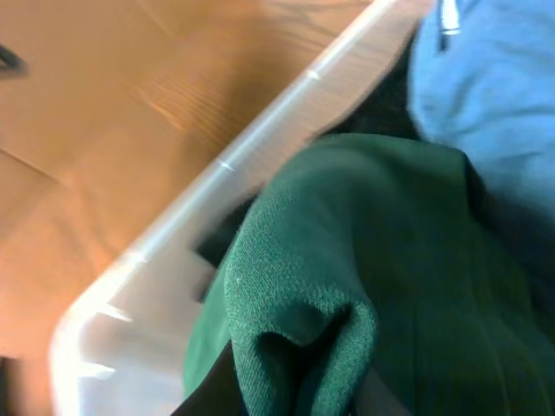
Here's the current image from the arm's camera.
Out of pixel (x=315, y=364) and pixel (x=248, y=23), which is closer in? Answer in a sentence. -> Looking at pixel (x=315, y=364) and pixel (x=248, y=23), what sits nearer the lens is pixel (x=315, y=364).
Please report the distance between the lens and pixel (x=109, y=20). [mm] Roughly is fine. Answer in a sentence. -> From the lens, pixel (x=109, y=20) is about 717 millimetres away.
Is pixel (x=341, y=75) nearer to the camera than pixel (x=180, y=65), or the other way round? Answer in a sentence. -> The nearer to the camera, of pixel (x=180, y=65) and pixel (x=341, y=75), is pixel (x=341, y=75).
What's the distance from my viewpoint to pixel (x=212, y=104) in mm? Roughly is fine. Answer in a sentence. -> The camera sees pixel (x=212, y=104) at a depth of 569 millimetres.
How far from the camera would you say pixel (x=21, y=301) is in mm? Roughly is fine. Answer in a sentence. -> Along the camera's viewing axis, pixel (x=21, y=301) is 588 millimetres out.
Any idea how far pixel (x=109, y=20) is from pixel (x=21, y=301) in mm? Roughly is fine. Answer in a sentence. -> From pixel (x=109, y=20) to pixel (x=21, y=301) it is 519 millimetres.
